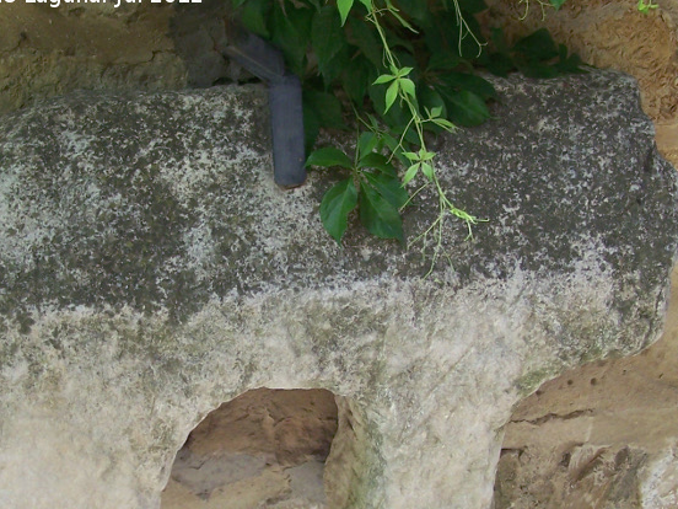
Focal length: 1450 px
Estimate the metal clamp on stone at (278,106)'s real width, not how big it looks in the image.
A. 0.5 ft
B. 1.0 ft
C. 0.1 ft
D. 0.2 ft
C
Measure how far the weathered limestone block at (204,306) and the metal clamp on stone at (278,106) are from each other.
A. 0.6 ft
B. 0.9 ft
A
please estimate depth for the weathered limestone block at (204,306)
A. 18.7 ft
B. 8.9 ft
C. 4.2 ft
C
